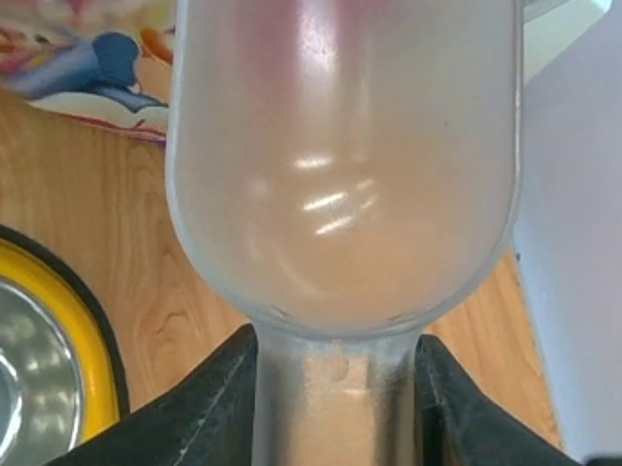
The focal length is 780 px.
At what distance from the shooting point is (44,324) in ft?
1.346

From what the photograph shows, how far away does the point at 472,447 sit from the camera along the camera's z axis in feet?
0.275

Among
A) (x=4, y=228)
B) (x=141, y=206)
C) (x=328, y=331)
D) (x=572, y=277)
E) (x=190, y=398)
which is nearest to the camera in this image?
(x=190, y=398)

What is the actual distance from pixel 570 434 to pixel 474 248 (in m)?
0.629

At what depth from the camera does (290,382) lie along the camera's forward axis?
127 mm

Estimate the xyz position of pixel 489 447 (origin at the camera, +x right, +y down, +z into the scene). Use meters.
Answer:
(0.020, 0.024, 0.084)

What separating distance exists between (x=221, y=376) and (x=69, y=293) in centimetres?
34.6

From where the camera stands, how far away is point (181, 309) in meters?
0.503

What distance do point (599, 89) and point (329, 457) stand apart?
579 millimetres

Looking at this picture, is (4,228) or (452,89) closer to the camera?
(452,89)

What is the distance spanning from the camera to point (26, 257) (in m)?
0.433

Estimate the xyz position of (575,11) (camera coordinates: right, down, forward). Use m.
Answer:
(0.176, -0.147, 0.503)

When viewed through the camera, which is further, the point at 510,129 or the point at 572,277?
the point at 572,277

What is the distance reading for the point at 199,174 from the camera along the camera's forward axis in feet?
0.431

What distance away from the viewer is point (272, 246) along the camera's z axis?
0.428 feet

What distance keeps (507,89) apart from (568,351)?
60.4cm

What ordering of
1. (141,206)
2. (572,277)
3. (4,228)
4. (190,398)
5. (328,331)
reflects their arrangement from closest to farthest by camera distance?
(190,398) → (328,331) → (4,228) → (141,206) → (572,277)

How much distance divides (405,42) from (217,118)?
0.035 meters

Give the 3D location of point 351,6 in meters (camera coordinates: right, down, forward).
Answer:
(0.007, -0.039, 0.134)

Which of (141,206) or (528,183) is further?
(528,183)

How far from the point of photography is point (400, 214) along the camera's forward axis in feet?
0.430

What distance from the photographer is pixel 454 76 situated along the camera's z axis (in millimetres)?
133

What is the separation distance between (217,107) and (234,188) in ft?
0.046
